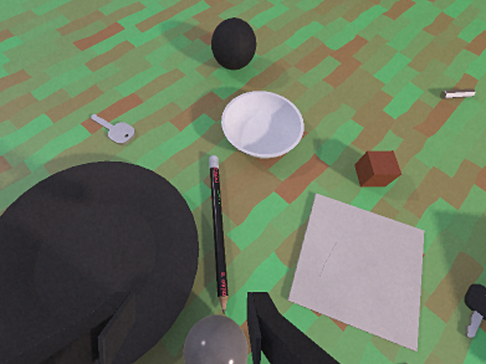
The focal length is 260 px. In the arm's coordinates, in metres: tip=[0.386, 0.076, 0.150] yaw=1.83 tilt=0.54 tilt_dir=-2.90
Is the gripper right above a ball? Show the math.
Ball: at (215, 352)
Going straight down, the gripper lands at: (203, 307)
Error right in the image ≈ 0.011 m
Error up in the image ≈ -0.026 m
Image right, in the arm's axes = (cos(yaw), sin(yaw)) = (cos(1.83), sin(1.83)) = (-0.256, 0.967)
Image up, in the arm's axes = (-sin(yaw), cos(yaw)) = (-0.967, -0.256)
Move = error right · image right + error up · image up = 0.011 · (-0.256, 0.967) + (-0.026) · (-0.967, -0.256) = (0.022, 0.017) m
New position = tip + move = (0.386, 0.076) + (0.022, 0.017) = (0.408, 0.093) m
Length of the move = √(0.022² + 0.017²) = 0.028 m
Lined up (within 0.02 m)? 0.028 ≥ 0.02, so no
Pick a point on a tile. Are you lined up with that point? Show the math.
Tile: at (361, 271)
Going straight down, the gripper lands at: (203, 307)
Error right in the image ≈ 0.130 m
Error up in the image ≈ 0.027 m
Image right, in the arm's axes = (cos(yaw), sin(yaw)) = (cos(1.83), sin(1.83)) = (-0.256, 0.967)
Image up, in the arm's axes = (-sin(yaw), cos(yaw)) = (-0.967, -0.256)
Move = error right · image right + error up · image up = 0.130 · (-0.256, 0.967) + 0.027 · (-0.967, -0.256) = (-0.059, 0.119) m
New position = tip + move = (0.386, 0.076) + (-0.059, 0.119) = (0.327, 0.195) m
Length of the move = √((-0.059)² + 0.119²) = 0.133 m
Lined up (within 0.02 m)? 0.133 ≥ 0.02, so no
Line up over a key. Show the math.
Key: at (117, 130)
Going straight down, the gripper lands at: (203, 307)
Error right in the image ≈ -0.094 m
Error up in the image ≈ 0.166 m
Image right, in the arm's axes = (cos(yaw), sin(yaw)) = (cos(1.83), sin(1.83)) = (-0.256, 0.967)
Image up, in the arm's axes = (-sin(yaw), cos(yaw)) = (-0.967, -0.256)
Move = error right · image right + error up · image up = -0.094 · (-0.256, 0.967) + 0.166 · (-0.967, -0.256) = (-0.136, -0.133) m
New position = tip + move = (0.386, 0.076) + (-0.136, -0.133) = (0.250, -0.057) m
Length of the move = √((-0.136)² + (-0.133)²) = 0.190 m
Lined up already (within 0.02 m)? 0.190 ≥ 0.02, so no
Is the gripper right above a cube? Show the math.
Cube: at (377, 168)
Going straight down, the gripper lands at: (203, 307)
Error right in the image ≈ 0.153 m
Error up in the image ≈ 0.113 m
Image right, in the arm's axes = (cos(yaw), sin(yaw)) = (cos(1.83), sin(1.83)) = (-0.256, 0.967)
Image up, in the arm's axes = (-sin(yaw), cos(yaw)) = (-0.967, -0.256)
Move = error right · image right + error up · image up = 0.153 · (-0.256, 0.967) + 0.113 · (-0.967, -0.256) = (-0.148, 0.119) m
New position = tip + move = (0.386, 0.076) + (-0.148, 0.119) = (0.238, 0.195) m
Length of the move = √((-0.148)² + 0.119²) = 0.190 m
Lined up (within 0.02 m)? 0.190 ≥ 0.02, so no
